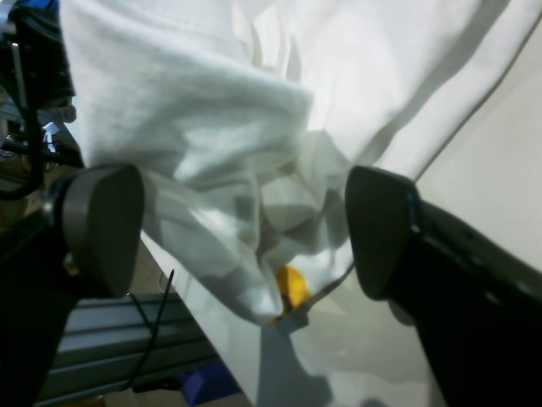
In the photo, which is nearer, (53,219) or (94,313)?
(53,219)

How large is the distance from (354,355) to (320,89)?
148 millimetres

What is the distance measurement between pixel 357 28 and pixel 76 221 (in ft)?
0.529

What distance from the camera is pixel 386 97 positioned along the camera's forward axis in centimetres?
15.2

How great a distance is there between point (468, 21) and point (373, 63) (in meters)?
0.040

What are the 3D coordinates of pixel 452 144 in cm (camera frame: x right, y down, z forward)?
(8.6, -2.8, 15.3)

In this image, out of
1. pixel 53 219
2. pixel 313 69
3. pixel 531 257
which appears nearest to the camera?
pixel 53 219

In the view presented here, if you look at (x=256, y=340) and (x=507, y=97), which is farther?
(x=256, y=340)

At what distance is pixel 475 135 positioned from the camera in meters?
0.148

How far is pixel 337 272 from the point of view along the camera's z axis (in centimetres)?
16.7

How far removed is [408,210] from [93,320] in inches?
10.44

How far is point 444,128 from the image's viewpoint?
5.86 inches

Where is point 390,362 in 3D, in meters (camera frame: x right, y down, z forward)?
(0.060, 0.080, 0.160)

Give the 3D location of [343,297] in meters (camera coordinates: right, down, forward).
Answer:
(0.040, 0.052, 0.178)

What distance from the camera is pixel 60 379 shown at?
218mm

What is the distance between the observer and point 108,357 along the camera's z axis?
0.781 ft

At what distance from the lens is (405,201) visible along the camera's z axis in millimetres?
72

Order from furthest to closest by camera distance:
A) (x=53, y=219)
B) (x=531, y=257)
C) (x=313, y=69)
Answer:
1. (x=313, y=69)
2. (x=531, y=257)
3. (x=53, y=219)

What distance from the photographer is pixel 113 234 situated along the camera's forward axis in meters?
0.076

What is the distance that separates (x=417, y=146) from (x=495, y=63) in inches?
1.81

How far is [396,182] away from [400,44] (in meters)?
0.102

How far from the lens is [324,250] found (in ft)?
0.513

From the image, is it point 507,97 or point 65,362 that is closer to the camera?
point 507,97
